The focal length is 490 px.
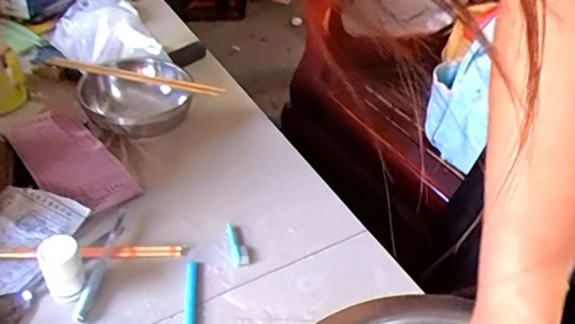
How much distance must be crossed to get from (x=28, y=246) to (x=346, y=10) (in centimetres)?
74.7

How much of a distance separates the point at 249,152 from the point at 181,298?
24.9 centimetres

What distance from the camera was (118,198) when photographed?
57.1cm

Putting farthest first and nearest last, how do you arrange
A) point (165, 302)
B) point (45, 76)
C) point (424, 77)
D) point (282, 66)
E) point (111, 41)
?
point (282, 66), point (424, 77), point (45, 76), point (111, 41), point (165, 302)

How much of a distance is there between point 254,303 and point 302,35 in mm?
1521

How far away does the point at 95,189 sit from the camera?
569 mm

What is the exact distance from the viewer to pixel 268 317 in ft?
1.571

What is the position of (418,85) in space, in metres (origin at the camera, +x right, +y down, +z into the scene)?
(0.320, -0.188, 1.189)

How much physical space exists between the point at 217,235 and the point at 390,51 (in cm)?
74.0

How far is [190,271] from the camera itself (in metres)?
0.508

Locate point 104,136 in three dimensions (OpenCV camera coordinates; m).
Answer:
(-0.250, -0.035, 0.664)

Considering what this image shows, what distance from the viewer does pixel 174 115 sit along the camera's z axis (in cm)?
63.5

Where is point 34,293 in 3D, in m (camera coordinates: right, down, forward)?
(-0.246, 0.128, 0.473)

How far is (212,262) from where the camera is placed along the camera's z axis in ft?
1.707

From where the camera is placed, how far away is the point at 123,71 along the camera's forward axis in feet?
2.241

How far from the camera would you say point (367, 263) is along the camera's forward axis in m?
0.541

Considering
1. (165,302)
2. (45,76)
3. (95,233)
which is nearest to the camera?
(165,302)

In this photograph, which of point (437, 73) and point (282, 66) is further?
point (282, 66)

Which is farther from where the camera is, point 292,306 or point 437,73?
point 437,73

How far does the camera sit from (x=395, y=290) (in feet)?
1.689

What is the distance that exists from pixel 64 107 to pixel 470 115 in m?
0.633

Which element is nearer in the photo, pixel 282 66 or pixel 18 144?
pixel 18 144

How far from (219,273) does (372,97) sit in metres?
0.720
